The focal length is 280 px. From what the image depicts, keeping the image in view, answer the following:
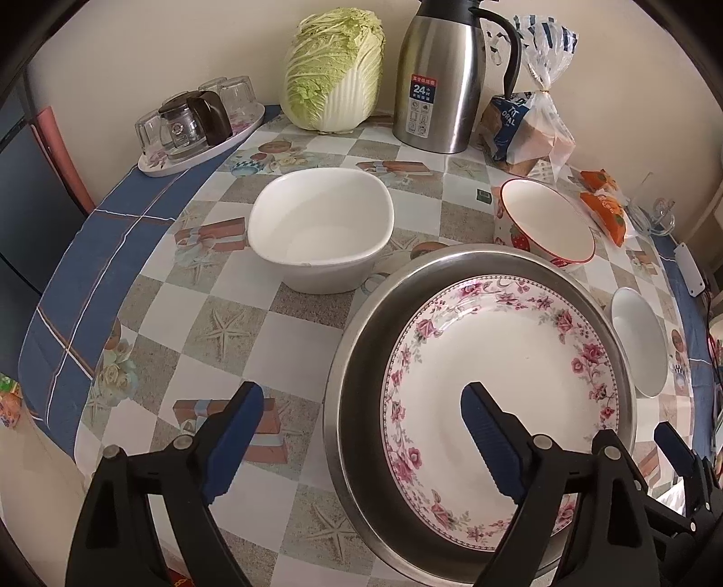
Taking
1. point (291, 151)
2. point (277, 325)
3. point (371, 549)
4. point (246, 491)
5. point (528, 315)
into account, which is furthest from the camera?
point (291, 151)

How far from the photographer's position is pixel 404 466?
128 mm

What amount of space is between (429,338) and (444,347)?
0.044 ft

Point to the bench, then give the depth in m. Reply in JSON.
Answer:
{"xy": [253, 334], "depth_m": 0.217}

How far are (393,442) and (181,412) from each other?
172 mm

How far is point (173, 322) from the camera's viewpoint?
21.9 cm

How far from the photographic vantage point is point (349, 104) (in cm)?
30.9

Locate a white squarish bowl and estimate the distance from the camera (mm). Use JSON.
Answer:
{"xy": [321, 230], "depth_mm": 267}

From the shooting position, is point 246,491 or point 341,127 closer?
point 246,491

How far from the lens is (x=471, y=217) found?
0.942 ft

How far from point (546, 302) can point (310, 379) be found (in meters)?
0.188

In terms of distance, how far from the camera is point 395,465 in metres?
0.122

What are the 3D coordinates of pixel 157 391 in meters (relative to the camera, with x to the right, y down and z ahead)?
(-0.177, 0.071, 0.188)

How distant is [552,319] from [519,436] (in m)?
0.148

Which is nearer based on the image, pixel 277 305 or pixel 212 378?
pixel 212 378

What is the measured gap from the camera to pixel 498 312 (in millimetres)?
184

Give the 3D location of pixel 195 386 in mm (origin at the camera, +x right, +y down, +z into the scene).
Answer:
(-135, 62, 193)

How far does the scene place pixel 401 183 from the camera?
1.013 ft

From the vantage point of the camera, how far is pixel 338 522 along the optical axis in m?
0.151
